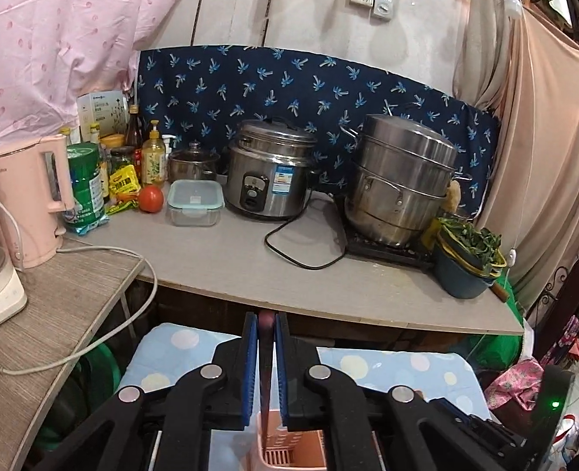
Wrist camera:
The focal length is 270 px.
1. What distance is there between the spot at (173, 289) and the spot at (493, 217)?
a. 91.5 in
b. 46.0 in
b
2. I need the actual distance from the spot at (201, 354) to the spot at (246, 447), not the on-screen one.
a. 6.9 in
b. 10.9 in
a
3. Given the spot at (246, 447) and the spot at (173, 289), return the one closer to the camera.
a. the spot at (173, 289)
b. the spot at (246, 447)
b
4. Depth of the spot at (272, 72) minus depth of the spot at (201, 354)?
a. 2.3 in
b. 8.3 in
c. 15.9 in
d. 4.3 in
c
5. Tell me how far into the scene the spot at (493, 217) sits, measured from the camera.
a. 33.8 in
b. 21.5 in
a
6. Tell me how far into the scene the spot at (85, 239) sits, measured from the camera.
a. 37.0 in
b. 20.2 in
b
